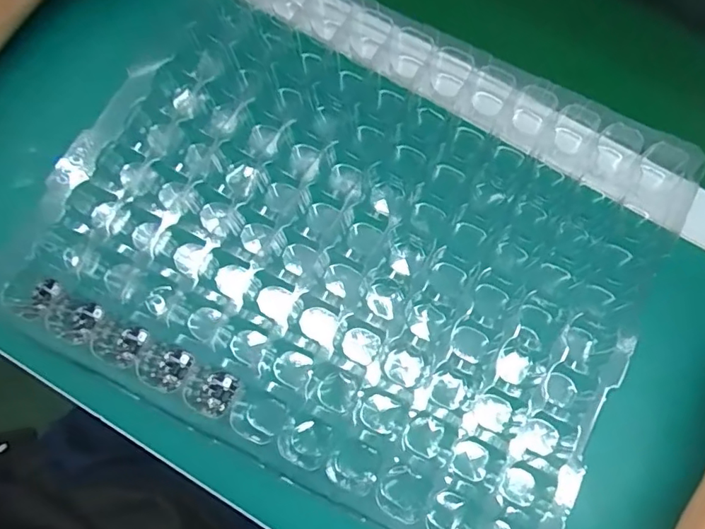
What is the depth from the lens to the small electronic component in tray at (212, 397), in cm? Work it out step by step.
Edge pixels: (223, 371), (202, 414)
Real size across the view ≈ 2.9 cm
Size in the image = √((223 − 202)² + (414 − 371)²) = 48 px
Focal length ≈ 510 px
Depth = focal length × real size ÷ size in the image = 510 × 2.9 ÷ 48 = 30.8 cm
